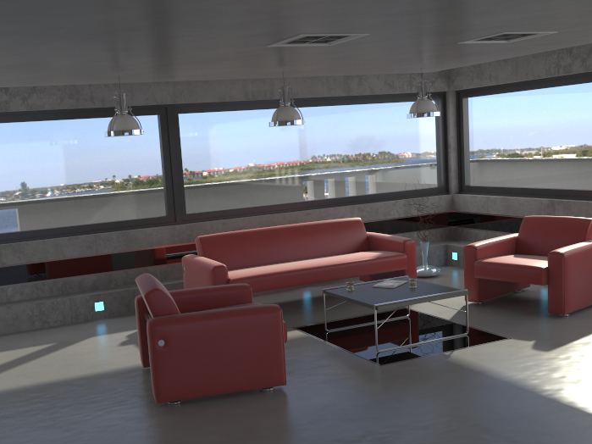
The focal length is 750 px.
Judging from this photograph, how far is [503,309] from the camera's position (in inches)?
318

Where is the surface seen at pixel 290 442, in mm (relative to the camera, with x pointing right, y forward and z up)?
(-38, 4794, -1420)

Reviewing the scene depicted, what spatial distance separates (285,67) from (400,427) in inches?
156

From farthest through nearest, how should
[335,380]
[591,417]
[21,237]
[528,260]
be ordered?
[21,237], [528,260], [335,380], [591,417]

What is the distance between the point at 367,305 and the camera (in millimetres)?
6804

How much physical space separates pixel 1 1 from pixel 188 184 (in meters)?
6.16

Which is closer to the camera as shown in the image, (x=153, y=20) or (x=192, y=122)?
(x=153, y=20)

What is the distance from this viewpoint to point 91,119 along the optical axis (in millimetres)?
8908

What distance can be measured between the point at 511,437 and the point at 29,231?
6037 millimetres

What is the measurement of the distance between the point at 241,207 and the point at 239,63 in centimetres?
324

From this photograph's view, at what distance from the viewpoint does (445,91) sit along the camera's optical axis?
36.6ft

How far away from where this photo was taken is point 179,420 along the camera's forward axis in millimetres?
5266

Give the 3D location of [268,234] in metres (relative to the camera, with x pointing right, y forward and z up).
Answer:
(-0.34, 9.05, -0.15)

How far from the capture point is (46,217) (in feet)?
28.7

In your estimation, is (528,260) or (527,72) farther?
(527,72)

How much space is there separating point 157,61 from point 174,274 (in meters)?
3.75

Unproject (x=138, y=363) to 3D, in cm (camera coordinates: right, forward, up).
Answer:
(-144, 673, -129)

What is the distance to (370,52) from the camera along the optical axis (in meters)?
6.76

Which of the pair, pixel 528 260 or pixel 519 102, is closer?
pixel 528 260

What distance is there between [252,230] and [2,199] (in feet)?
9.67

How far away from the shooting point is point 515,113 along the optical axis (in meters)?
10.2

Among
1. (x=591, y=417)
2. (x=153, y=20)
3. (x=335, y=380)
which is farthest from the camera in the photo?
(x=335, y=380)

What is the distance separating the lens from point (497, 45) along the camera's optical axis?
23.0ft
